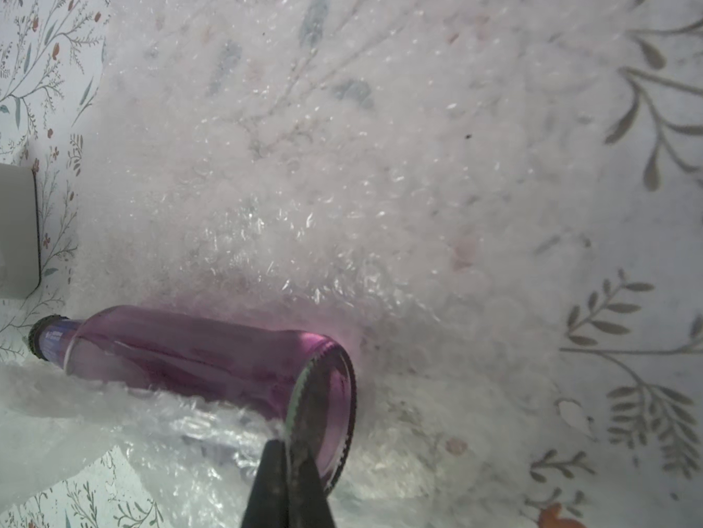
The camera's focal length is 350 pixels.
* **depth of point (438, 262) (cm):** 13.4
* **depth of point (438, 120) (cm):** 13.7
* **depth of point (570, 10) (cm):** 12.2
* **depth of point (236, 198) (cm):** 17.7
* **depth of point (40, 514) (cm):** 25.6
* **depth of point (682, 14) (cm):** 11.2
